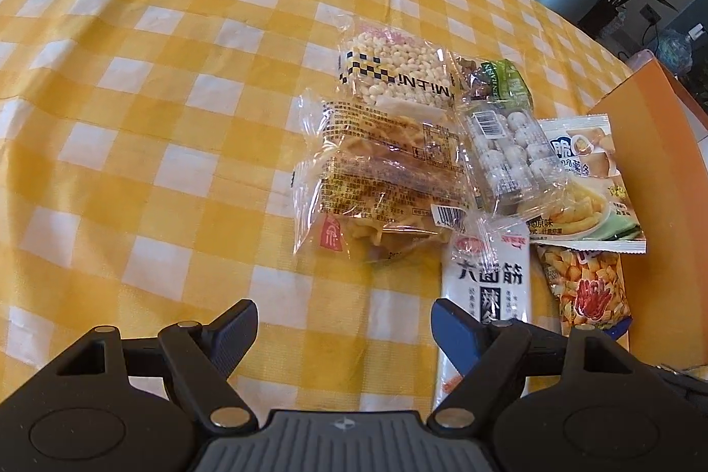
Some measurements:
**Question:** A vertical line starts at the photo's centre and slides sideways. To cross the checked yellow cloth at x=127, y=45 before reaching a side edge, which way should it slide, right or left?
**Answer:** left

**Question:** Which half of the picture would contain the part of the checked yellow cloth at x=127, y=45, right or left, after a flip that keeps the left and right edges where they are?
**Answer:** left

